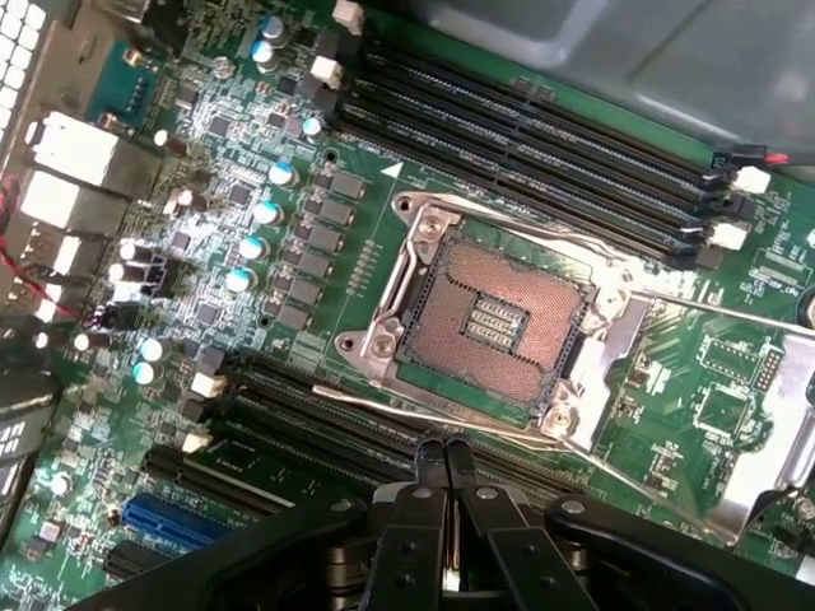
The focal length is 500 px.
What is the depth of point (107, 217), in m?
0.179
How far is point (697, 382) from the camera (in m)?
0.186
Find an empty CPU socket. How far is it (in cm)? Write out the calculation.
Position in the image: (490, 307)
Edges: (419, 293), (567, 351)
Apparent size = √((567 − 419)² + (351 − 293)²) = 159 px
True size ≈ 5.8 cm
Distance from the camera = focal length × true size ÷ apparent size = 500 × 5.8 ÷ 159 = 18.2 cm
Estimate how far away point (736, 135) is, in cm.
17.2
